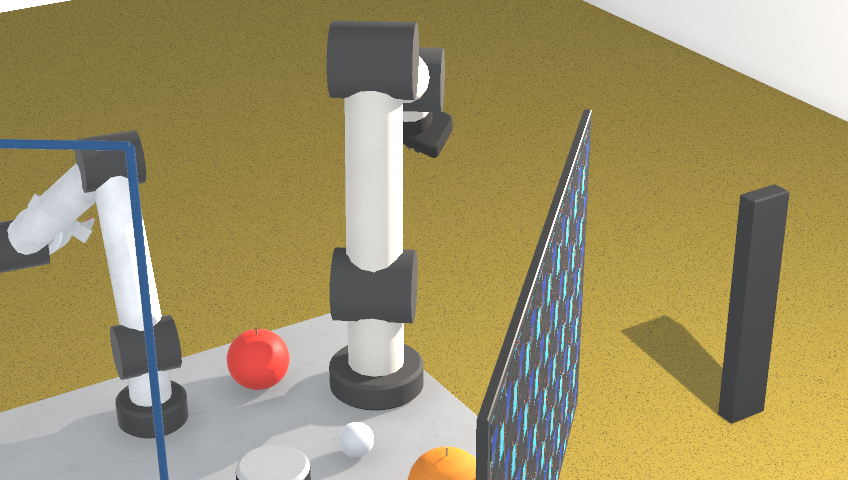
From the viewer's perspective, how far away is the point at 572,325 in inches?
57.38

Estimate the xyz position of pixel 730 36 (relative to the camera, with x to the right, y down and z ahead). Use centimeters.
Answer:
(111.1, -73.8, 537.9)

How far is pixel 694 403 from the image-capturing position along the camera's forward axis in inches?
136.04

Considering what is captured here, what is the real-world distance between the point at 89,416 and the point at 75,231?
1.087 feet

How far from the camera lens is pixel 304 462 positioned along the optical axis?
1.48 metres

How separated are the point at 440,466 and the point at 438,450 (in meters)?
0.03

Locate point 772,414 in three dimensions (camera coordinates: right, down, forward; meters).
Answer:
(0.802, 0.402, 3.413)

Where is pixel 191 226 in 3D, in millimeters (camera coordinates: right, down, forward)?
(-673, -39, 4291)

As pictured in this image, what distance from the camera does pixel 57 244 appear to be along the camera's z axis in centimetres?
190.3

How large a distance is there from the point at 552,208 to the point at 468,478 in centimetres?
39.5

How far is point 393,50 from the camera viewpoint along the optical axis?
1.61 meters

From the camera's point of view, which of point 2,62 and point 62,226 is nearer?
point 62,226

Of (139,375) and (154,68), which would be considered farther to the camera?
(154,68)

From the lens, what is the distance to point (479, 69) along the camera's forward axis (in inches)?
213.41

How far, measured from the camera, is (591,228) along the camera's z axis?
4265mm

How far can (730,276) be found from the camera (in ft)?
13.14

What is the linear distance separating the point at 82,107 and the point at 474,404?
7.427 feet

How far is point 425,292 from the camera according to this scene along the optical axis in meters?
3.94

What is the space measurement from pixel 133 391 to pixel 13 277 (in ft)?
8.03

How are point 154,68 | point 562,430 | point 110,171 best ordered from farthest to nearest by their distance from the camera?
point 154,68
point 110,171
point 562,430

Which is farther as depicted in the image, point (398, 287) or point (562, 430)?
point (398, 287)

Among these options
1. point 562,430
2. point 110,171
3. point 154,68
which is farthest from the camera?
point 154,68

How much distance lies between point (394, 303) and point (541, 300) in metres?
0.53
